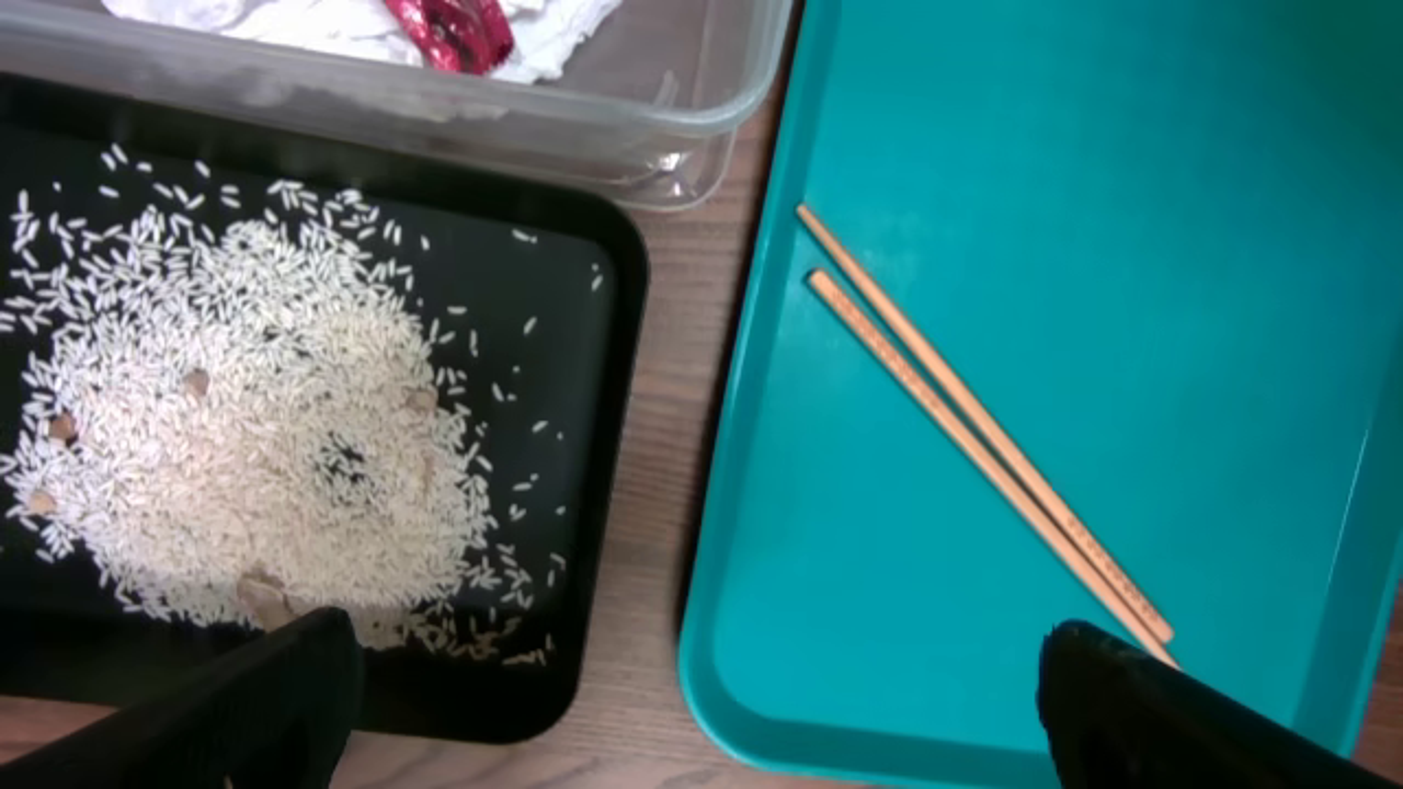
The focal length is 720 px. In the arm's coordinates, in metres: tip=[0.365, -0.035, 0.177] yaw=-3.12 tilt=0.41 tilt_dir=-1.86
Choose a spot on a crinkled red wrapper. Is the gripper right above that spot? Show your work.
Crinkled red wrapper: at (461, 31)
Where the gripper would land: (639, 451)
Gap right in the picture ≈ -0.058 m
Gap up in the picture ≈ 0.139 m
Picture right, in the arm's axes = (cos(yaw), sin(yaw)) = (cos(-3.12), sin(-3.12)) = (-1.000, -0.022)
Picture up, in the arm's axes = (-sin(yaw), cos(yaw)) = (0.022, -1.000)
Move = gap right × picture right + gap up × picture up = -0.058 × (-1.000, -0.022) + 0.139 × (0.022, -1.000) = (0.061, -0.138) m
Goal = tip + move = (0.365, -0.035) + (0.061, -0.138) = (0.426, -0.173) m
Distance to move = √(0.061² + (-0.138)²) = 0.151 m
Lined up (within 0.02 m)? 0.151 ≥ 0.02, so no
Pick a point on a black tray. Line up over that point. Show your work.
Black tray: at (84, 654)
Where the gripper would land: (639, 451)
Gap right in the picture ≈ -0.197 m
Gap up in the picture ≈ -0.069 m
Picture right, in the arm's axes = (cos(yaw), sin(yaw)) = (cos(-3.12), sin(-3.12)) = (-1.000, -0.022)
Picture up, in the arm's axes = (-sin(yaw), cos(yaw)) = (0.022, -1.000)
Move = gap right × picture right + gap up × picture up = -0.197 × (-1.000, -0.022) + (-0.069) × (0.022, -1.000) = (0.195, 0.073) m
Goal = tip + move = (0.365, -0.035) + (0.195, 0.073) = (0.560, 0.038) m
Distance to move = √(0.195² + 0.073²) = 0.208 m
Already lined up (within 0.02 m)? 0.208 ≥ 0.02, so no
